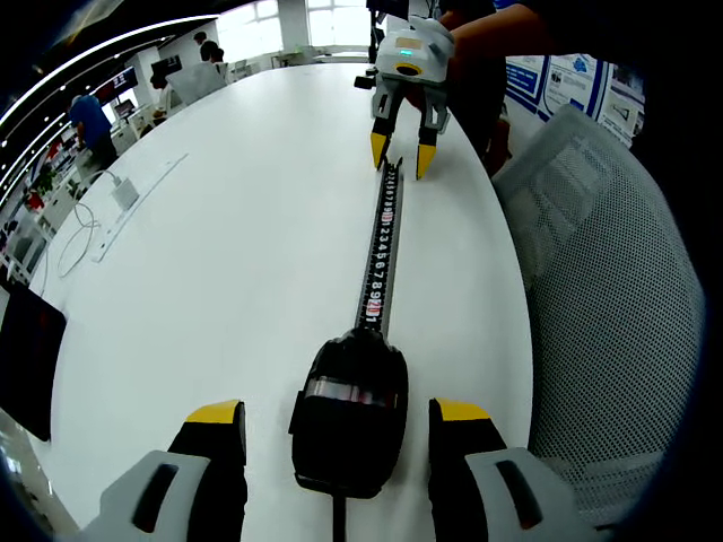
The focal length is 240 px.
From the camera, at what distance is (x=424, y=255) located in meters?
0.216

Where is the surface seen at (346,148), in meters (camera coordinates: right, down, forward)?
(-0.002, -0.210, 0.326)

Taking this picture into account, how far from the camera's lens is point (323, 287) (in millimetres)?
200

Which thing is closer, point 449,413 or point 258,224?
point 449,413

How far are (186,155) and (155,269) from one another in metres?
0.325

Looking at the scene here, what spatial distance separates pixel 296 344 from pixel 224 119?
66.3 cm

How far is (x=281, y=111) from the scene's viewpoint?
17.96 inches

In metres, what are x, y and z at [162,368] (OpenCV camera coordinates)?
(-0.167, 0.074, 0.159)

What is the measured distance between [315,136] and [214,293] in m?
0.315

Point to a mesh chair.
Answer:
[610,283]

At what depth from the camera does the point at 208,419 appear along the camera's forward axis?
0.075 m

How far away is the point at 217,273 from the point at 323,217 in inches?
4.81

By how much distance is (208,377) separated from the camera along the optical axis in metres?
0.159

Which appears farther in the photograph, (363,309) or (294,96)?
(294,96)

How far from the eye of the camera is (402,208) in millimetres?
250

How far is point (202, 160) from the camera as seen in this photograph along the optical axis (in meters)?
0.344

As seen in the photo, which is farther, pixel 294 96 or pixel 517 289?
pixel 294 96

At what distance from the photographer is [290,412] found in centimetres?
14.9
